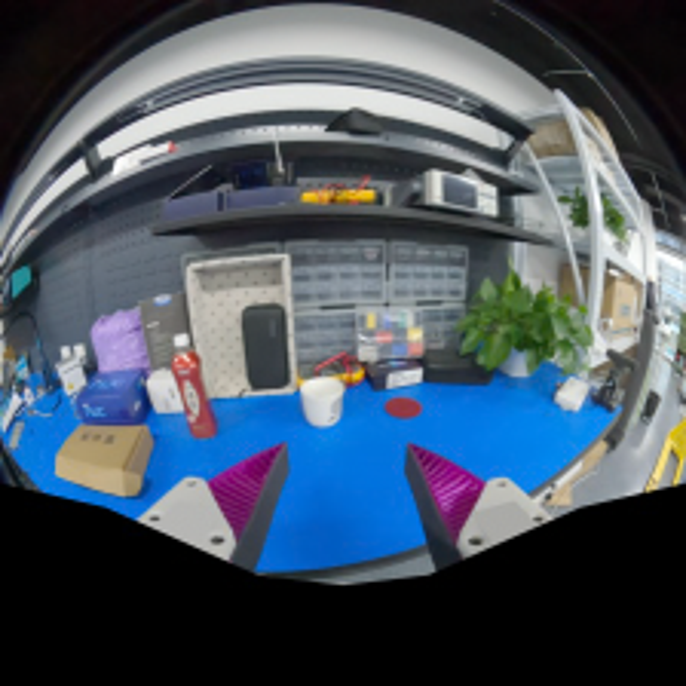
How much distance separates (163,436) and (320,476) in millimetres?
381

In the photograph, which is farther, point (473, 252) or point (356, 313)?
point (473, 252)

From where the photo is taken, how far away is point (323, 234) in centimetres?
82.6

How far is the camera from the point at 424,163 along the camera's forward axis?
718 millimetres

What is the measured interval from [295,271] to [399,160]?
508mm

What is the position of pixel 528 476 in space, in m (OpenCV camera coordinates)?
(0.338, 0.248, 0.354)

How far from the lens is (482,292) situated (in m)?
0.671

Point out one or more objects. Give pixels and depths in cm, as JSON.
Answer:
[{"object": "green plant", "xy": [522, 320], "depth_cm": 63.7}, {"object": "blue table", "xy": [338, 491], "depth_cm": 38.6}, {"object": "purple pack", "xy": [120, 341], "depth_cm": 55.9}, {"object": "white cup", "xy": [323, 399], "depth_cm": 51.8}, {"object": "red bottle", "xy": [194, 390], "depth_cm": 46.7}, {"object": "white appliance", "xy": [460, 191], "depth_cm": 52.4}]

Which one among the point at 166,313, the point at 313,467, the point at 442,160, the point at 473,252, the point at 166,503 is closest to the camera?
the point at 166,503

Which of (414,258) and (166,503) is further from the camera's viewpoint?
(414,258)

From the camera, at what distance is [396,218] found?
632mm

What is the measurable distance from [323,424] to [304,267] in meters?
0.403

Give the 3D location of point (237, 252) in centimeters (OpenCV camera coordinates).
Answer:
(-28.4, -23.5, 64.2)

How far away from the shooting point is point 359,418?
0.588 metres

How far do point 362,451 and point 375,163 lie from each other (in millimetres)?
871

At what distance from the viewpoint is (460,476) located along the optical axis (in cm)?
10.1

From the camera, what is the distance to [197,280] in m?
0.585

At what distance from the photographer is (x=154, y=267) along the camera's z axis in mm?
739
